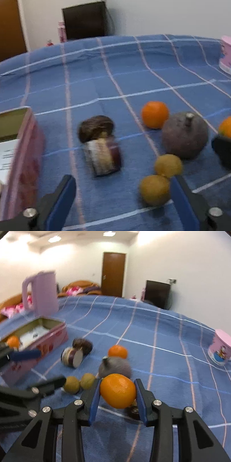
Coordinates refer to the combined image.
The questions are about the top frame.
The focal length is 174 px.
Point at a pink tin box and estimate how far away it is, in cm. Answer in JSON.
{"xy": [25, 154], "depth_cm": 14.1}
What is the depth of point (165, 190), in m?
0.129
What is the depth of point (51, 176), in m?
0.165
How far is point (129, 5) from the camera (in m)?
1.204
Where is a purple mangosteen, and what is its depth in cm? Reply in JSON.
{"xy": [185, 134], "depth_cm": 15.2}
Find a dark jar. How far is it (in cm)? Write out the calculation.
Position in the image: (103, 156)
Endpoints: (83, 149), (116, 142)
Span in the image = sqrt((116 - 83)^2 + (149 - 142)^2) = 34 px
Real span: about 3.2 cm
Distance from the camera = focal length * real span / span in the image = 174 * 3.2 / 34 = 16.4 cm
